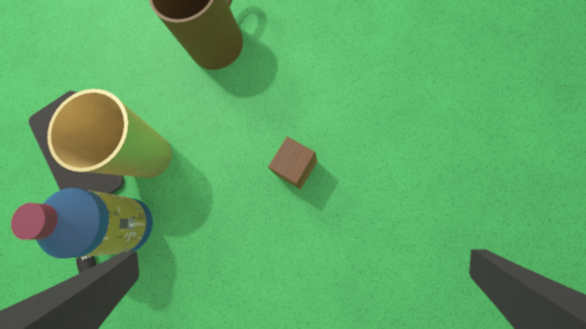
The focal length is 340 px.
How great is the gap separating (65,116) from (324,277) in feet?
1.007

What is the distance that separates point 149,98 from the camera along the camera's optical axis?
0.437m

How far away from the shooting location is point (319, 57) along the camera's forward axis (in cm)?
42.0

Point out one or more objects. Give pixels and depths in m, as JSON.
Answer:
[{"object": "bottle", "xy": [83, 224], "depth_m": 0.302}, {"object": "block", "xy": [293, 163], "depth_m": 0.347}, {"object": "mug", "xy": [202, 30], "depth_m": 0.355}, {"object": "cup", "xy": [100, 133], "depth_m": 0.370}]

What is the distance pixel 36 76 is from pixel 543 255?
653 mm

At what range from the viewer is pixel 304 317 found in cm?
36.2

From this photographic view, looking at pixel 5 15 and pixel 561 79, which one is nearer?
pixel 561 79

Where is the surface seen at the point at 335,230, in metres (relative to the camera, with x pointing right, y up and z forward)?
(0.047, -0.074, 0.377)

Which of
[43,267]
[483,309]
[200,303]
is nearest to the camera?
[483,309]

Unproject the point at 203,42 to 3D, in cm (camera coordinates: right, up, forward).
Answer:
(-9.8, 13.4, 37.3)

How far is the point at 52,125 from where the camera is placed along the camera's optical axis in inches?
12.50

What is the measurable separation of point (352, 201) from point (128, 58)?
1.136 ft

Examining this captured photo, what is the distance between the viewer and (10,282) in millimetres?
409

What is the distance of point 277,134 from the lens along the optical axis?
1.334 ft

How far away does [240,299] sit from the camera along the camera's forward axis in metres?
0.374

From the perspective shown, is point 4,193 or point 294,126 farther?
point 4,193

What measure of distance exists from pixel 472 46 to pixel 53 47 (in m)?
0.548

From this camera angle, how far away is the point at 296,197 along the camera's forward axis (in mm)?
389
